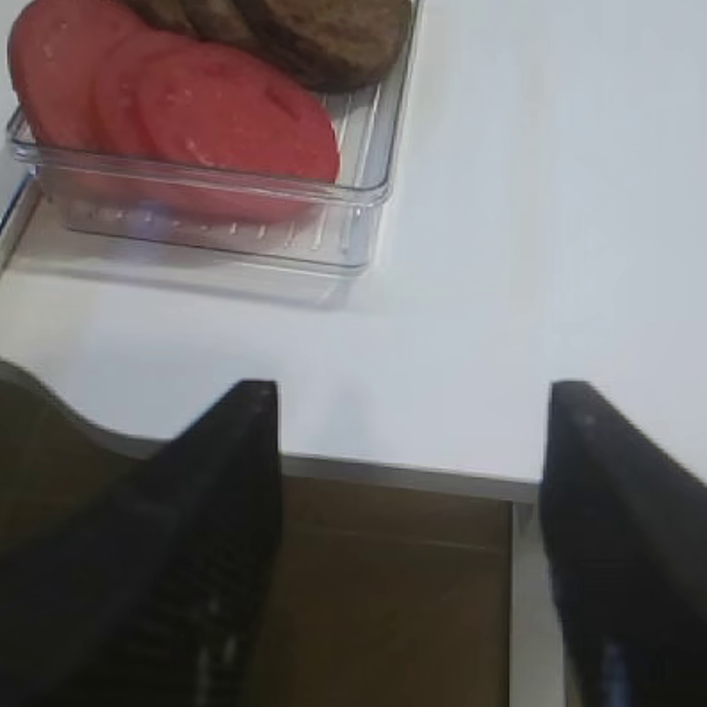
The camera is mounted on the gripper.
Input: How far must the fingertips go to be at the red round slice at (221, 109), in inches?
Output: ~9.8in
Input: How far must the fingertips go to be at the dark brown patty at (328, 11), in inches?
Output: ~11.5in
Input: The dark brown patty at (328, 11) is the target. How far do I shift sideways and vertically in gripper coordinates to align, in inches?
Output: 1.4in left; 1.5in up
